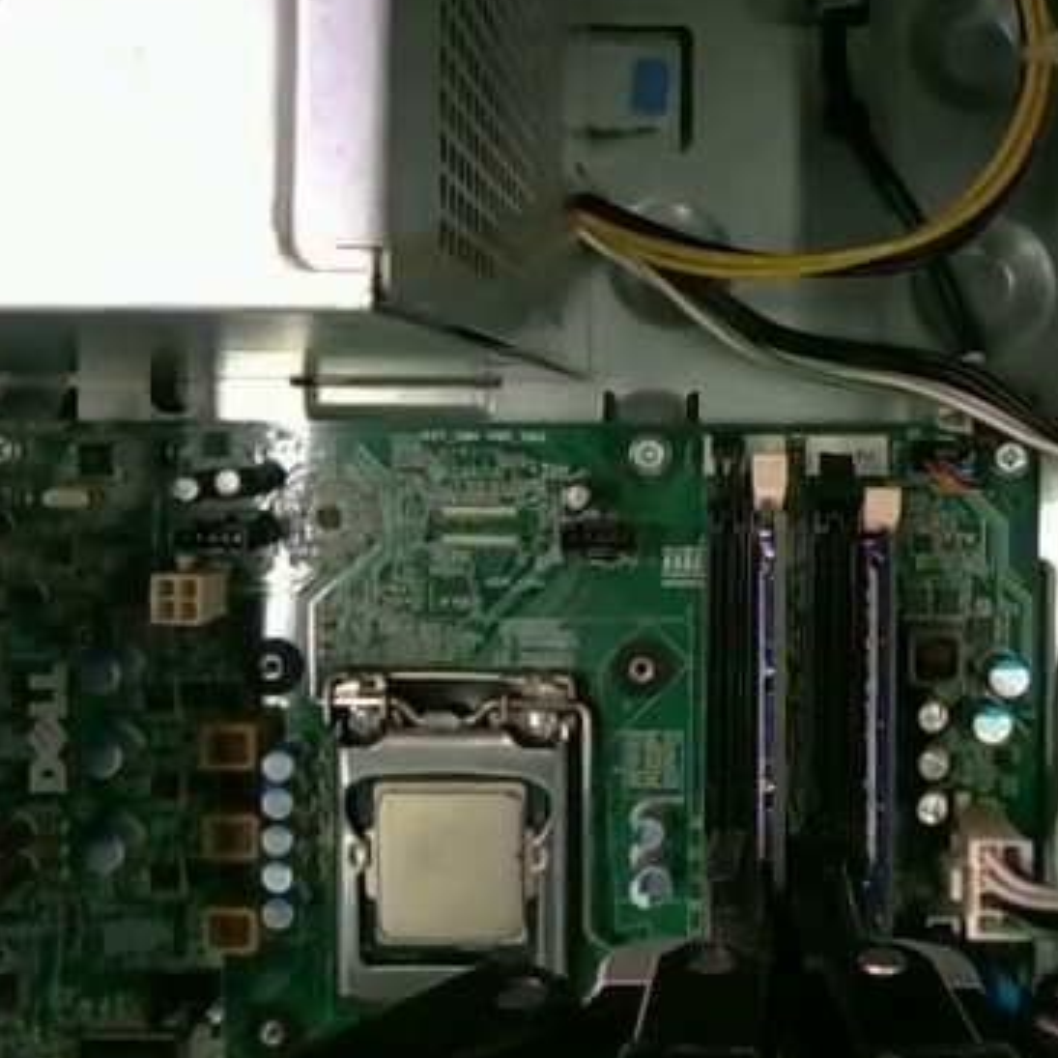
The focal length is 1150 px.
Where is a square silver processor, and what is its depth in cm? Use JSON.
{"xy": [447, 882], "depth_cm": 22.5}
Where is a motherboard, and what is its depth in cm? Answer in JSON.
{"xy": [259, 729], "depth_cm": 22.7}
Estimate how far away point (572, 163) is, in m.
0.216
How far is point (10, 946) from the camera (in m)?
0.232
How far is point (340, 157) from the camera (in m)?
0.090
